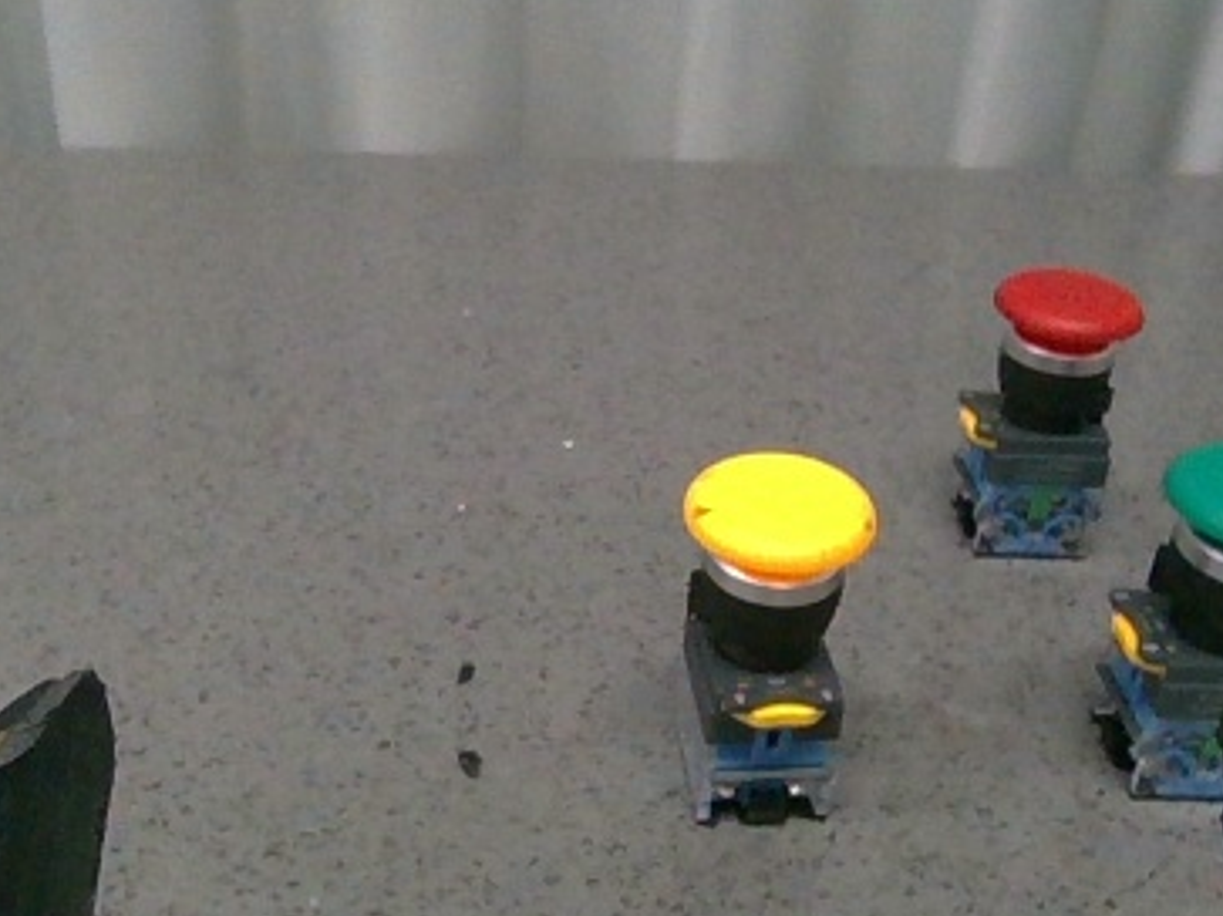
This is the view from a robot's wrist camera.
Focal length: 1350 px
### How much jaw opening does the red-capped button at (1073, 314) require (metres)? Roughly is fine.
0.04

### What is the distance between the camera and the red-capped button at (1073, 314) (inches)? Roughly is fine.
14

